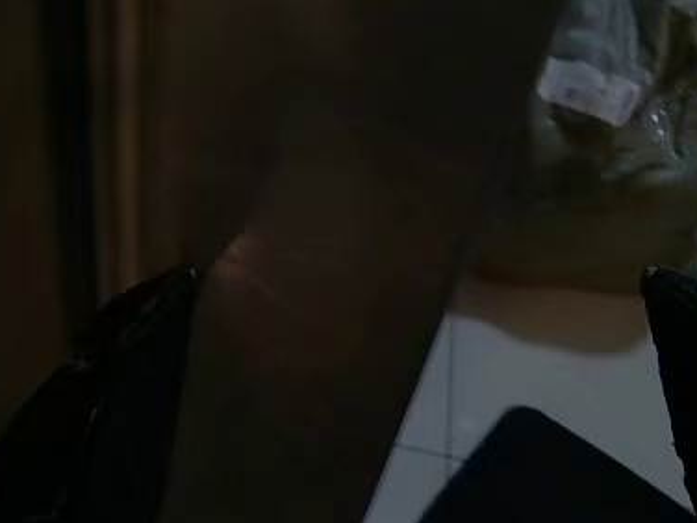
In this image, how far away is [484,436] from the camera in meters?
1.007

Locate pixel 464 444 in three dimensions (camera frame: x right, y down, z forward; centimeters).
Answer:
(14.8, 23.5, 99.1)

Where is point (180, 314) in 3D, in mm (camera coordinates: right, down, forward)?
(-20, 6, 93)

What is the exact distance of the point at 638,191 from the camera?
1.027 m

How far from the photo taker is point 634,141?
1.001 m

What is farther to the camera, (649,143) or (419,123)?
(649,143)

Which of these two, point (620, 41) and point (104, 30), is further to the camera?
point (620, 41)

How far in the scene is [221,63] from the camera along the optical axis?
9.2 centimetres

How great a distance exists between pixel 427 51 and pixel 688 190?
1.067 meters

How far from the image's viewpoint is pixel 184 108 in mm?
96

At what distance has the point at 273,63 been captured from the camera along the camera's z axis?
0.091 m

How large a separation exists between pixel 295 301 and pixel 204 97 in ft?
0.111

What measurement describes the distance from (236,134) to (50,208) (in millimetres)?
28

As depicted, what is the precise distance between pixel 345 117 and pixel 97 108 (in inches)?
1.30

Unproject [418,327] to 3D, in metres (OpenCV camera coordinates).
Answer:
(0.011, 0.010, 0.117)

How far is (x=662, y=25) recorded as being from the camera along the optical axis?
998 millimetres

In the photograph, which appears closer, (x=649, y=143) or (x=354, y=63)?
(x=354, y=63)

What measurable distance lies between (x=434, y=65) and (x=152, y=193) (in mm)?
42

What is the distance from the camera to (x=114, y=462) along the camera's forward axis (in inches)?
3.04

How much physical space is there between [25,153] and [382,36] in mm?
54

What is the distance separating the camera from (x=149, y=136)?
0.099 metres
